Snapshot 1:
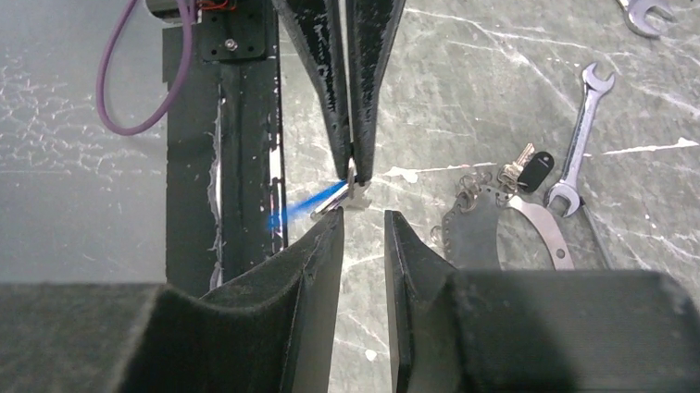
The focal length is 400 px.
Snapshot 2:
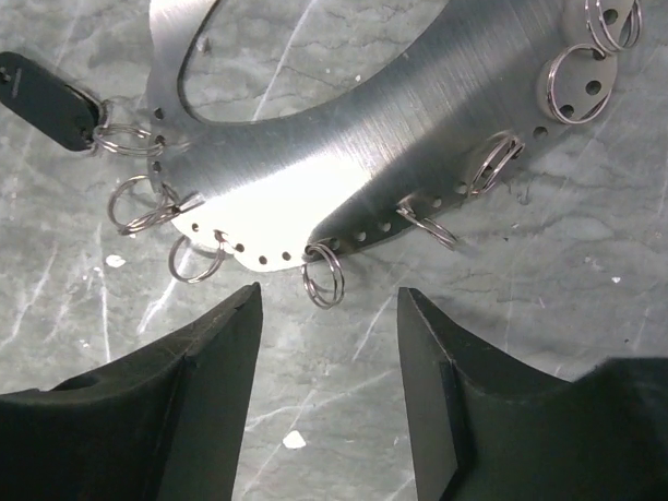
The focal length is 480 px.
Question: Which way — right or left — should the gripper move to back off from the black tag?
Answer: right

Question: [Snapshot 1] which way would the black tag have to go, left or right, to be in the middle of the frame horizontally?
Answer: left

